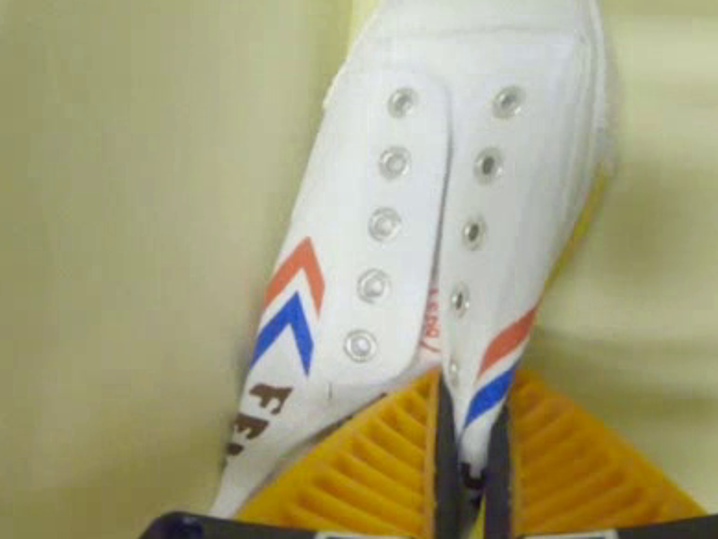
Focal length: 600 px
**Quick one: depth of pixel (709, 122)? (in centimetres) Return JSON.**
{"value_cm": 15.5}

**What is the distance between the camera and pixel (709, 2)? (in centimetres) Return JSON.**
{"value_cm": 15.2}

**Could you estimate how far pixel (696, 194) is from the camera? (in centimetres) Return JSON.**
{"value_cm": 15.7}

**Depth of pixel (702, 301) from the viewer? (in centimetres) Return JSON.**
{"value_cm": 15.5}

**What's the z-distance of pixel (342, 19) from the camera? (in centimetres) Return JSON.**
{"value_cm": 19.0}

